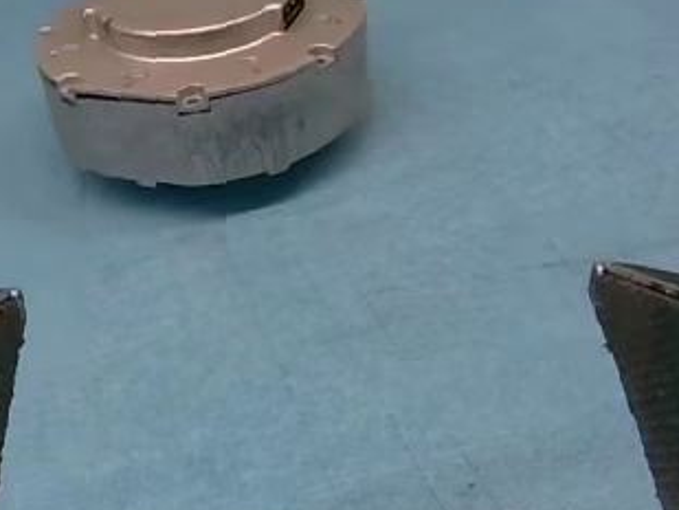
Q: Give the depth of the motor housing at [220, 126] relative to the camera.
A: 24.1 cm
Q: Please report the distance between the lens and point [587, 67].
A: 31.2 cm
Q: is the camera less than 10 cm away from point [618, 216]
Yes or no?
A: no
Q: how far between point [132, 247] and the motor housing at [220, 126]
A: 4.5 cm
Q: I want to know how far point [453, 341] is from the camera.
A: 22.0 cm
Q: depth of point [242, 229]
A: 25.4 cm
